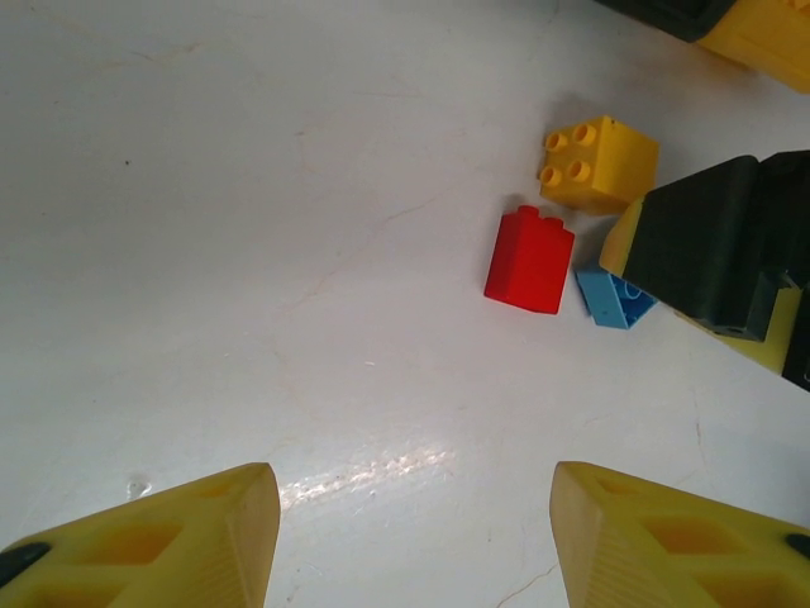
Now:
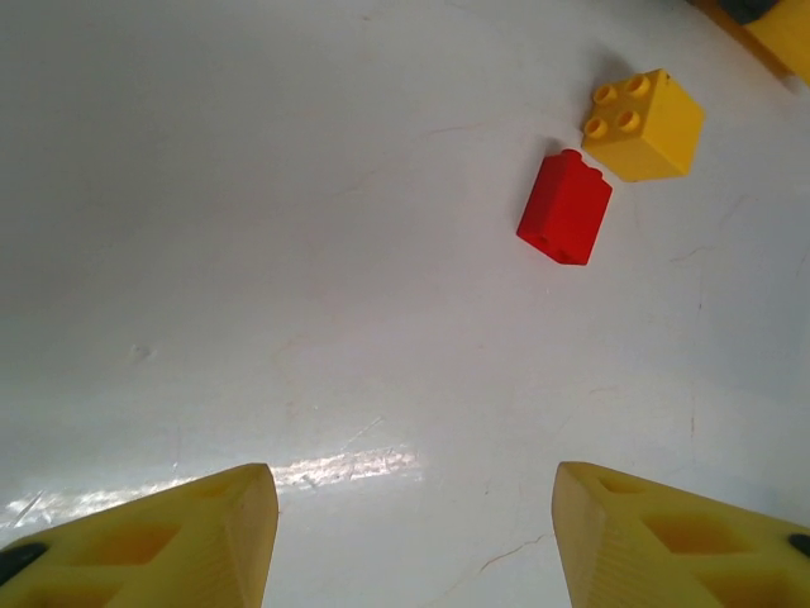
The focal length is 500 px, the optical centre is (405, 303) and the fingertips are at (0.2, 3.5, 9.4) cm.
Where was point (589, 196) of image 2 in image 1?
[550, 249]
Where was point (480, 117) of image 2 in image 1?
[432, 194]
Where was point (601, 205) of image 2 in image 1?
[565, 255]
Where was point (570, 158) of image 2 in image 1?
[525, 216]
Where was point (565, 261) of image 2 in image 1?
[536, 312]
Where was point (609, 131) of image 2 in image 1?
[563, 180]
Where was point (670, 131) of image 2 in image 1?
[620, 174]
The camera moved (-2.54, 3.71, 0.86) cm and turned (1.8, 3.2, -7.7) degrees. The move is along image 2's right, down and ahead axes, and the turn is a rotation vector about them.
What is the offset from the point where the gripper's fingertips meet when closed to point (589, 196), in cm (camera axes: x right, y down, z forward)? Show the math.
In image 1: (550, 249)
Lens distortion: small
Corrected for the turn = (550, 249) rotated by (-1.8, -3.2, 7.7) degrees = (525, 283)
Shift in y = 283 - 196 = 87 px
Pixels from centre = 283 - 303 = -20 px
Depth = (focal length * move down - pixels from centre * move ahead) / shift = (500 * 3.71 - (-20) * 0.86) / 87 = (1855 - (-17.2)) / 87 = 1872.2 / 87 = 21.5 cm
Right of the camera = (x - centre x) * depth / focal length = (589 - 405) * 21.5 / 500 = 7.9 cm
Down from the camera = (y - centre y) * depth / focal length = (196 - 303) * 21.5 / 500 = -4.6 cm
From the fingertips = (right, down, depth) - fingertips = (7.9, -4.6, 21.5) - (0.2, 3.5, 9.4) = (7.7, -8.1, 12.1) cm
Between the fingers? no
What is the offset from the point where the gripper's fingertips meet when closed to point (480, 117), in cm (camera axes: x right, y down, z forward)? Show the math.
In image 1: (432, 194)
Lens distortion: small
Corrected for the turn = (432, 194) rotated by (-1.8, -3.2, 7.7) degrees = (417, 213)
Shift in y = 213 - 117 = 96 px
Pixels from centre = 213 - 303 = -90 px
Depth = (focal length * move down - pixels from centre * move ahead) / shift = (500 * 3.71 - (-90) * 0.86) / 96 = (1855 - (-77.4)) / 96 = 1932.4 / 96 = 20.1 cm
Right of the camera = (x - centre x) * depth / focal length = (480 - 405) * 20.1 / 500 = 3.0 cm
Down from the camera = (y - centre y) * depth / focal length = (117 - 303) * 20.1 / 500 = -7.5 cm
From the fingertips = (right, down, depth) - fingertips = (3.0, -7.5, 20.1) - (0.2, 3.5, 9.4) = (2.8, -11.0, 10.7) cm
Between the fingers? no
